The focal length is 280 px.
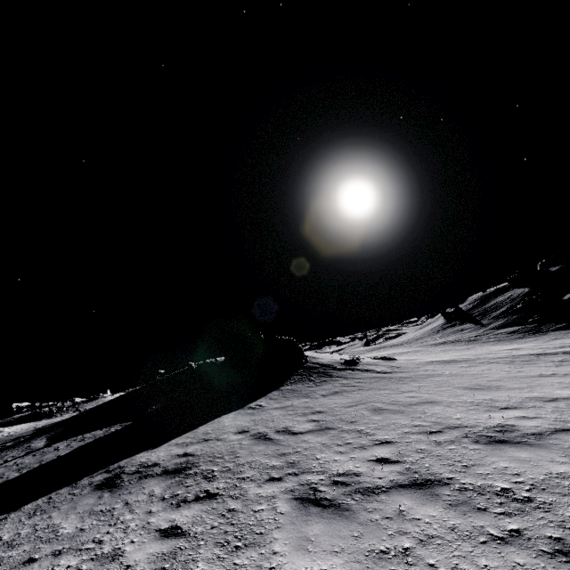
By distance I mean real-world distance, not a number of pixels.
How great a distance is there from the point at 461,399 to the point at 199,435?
9.25 metres

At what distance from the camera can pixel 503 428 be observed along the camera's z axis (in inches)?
260

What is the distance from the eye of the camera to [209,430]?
1063 cm

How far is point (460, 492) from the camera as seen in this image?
173 inches

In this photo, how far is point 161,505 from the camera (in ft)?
18.6

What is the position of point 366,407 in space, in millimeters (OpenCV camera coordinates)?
(2971, 4465, 10391)

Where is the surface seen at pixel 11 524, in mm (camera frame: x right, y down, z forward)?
(-6036, 5270, 6281)

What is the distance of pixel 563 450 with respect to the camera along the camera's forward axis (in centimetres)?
521

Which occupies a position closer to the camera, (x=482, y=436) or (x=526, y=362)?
(x=482, y=436)

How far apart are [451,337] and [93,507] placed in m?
49.5

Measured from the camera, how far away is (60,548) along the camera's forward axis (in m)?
4.82

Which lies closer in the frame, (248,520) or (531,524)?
(531,524)

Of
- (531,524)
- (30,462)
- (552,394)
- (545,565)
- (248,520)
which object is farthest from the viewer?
(30,462)

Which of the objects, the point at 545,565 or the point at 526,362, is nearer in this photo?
the point at 545,565

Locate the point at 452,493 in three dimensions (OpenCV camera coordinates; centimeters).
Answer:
(258, 321, 438)

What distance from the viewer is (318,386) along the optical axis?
1595 cm

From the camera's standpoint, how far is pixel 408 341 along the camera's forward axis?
57.8 m

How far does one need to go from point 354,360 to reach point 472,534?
19.6 meters

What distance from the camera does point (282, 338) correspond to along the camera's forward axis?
22.9m

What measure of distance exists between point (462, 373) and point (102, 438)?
1791 centimetres

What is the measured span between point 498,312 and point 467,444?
5333 cm

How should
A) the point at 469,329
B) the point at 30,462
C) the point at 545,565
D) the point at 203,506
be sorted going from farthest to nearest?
the point at 469,329 → the point at 30,462 → the point at 203,506 → the point at 545,565

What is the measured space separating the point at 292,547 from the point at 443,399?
8.34 m
